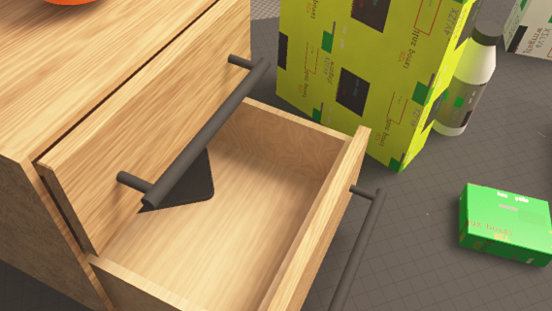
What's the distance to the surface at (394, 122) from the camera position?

The distance between the lens and the surface at (394, 122) is 487 mm.

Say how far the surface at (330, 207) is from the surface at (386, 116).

The Euclidean distance from the surface at (330, 207) to the surface at (386, 116) measures 164 mm.

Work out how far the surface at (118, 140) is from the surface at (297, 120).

In the real scene, the surface at (118, 140) and the surface at (297, 120) are separated by 206 mm, point to point.

